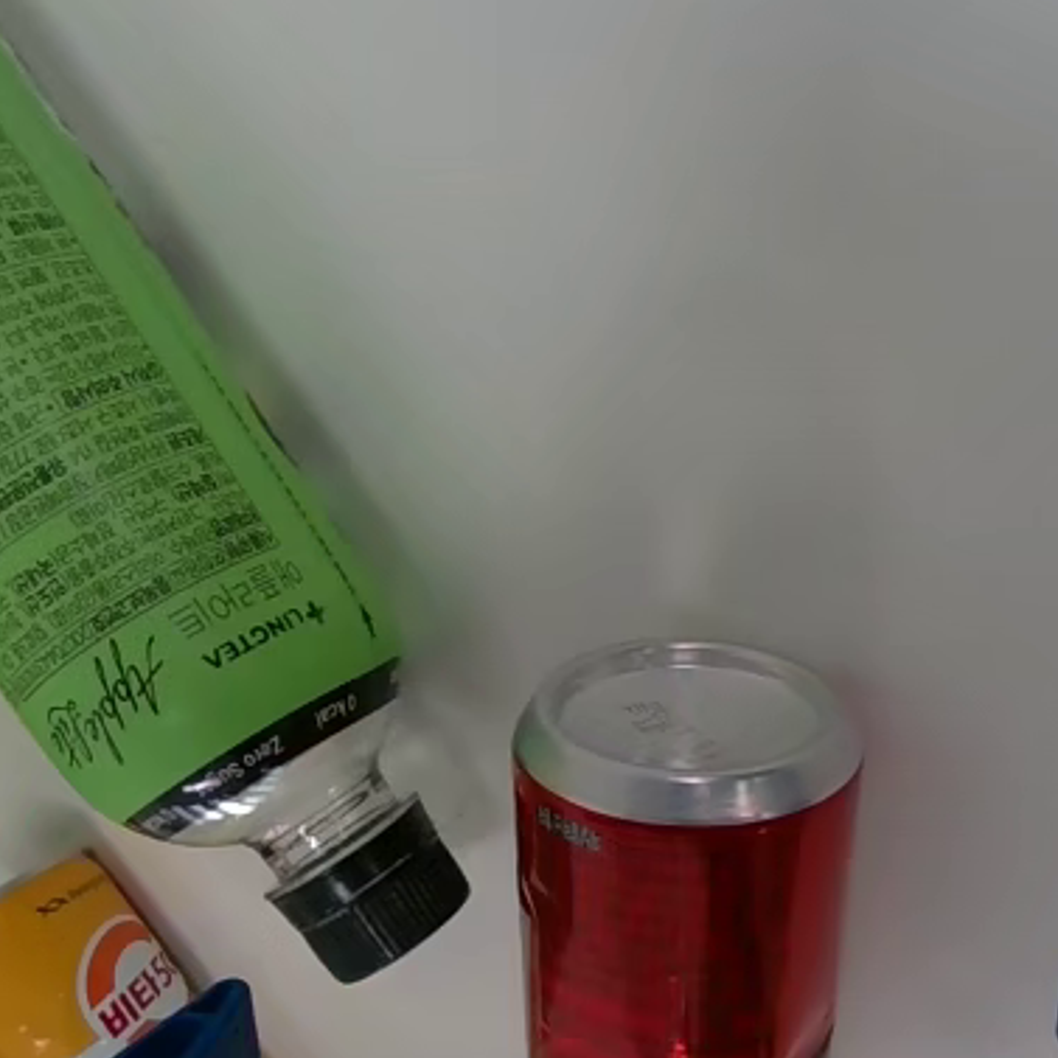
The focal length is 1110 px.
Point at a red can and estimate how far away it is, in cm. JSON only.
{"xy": [688, 975], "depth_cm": 15.3}
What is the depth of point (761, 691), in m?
0.170
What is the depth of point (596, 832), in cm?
14.7
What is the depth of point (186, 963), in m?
0.305
